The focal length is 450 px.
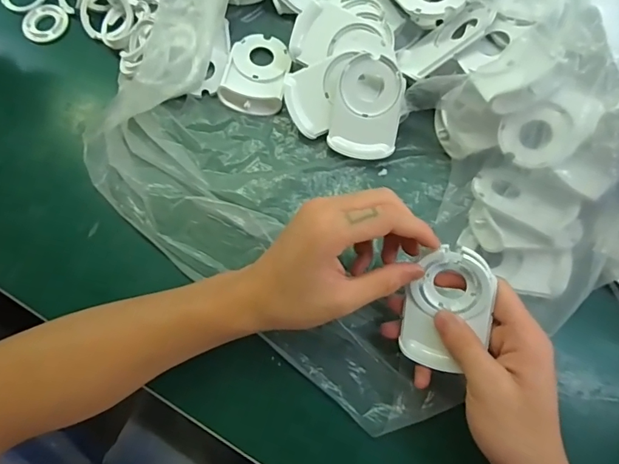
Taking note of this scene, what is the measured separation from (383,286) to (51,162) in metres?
0.32

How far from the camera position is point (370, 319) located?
0.35 meters

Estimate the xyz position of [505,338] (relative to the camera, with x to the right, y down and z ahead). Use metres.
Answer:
(0.124, 0.067, 0.282)

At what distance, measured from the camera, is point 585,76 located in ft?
0.96

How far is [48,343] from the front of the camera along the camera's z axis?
0.31 metres

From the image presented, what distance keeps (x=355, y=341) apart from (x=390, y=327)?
3.1cm

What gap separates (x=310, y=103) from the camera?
1.292ft

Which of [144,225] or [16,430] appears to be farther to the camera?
[144,225]

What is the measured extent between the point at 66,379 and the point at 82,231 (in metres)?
0.14

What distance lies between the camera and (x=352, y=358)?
34.1cm

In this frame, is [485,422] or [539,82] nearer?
[485,422]

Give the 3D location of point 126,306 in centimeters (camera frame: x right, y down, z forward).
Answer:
(-12.8, 5.2, 31.1)

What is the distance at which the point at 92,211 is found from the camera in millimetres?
388

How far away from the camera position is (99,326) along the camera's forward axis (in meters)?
0.31

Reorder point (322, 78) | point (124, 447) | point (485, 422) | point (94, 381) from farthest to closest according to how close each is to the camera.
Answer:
point (124, 447) → point (322, 78) → point (94, 381) → point (485, 422)

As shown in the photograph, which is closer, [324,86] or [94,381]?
[94,381]

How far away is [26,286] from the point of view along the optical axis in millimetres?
379

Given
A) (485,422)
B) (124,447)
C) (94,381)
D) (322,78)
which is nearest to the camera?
(485,422)

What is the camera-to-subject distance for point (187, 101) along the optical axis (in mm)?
417

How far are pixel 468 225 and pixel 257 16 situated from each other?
29.5cm

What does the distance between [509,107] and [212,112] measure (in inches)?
10.03

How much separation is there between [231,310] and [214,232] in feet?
0.32

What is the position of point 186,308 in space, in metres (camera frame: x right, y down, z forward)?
(-0.081, 0.050, 0.291)
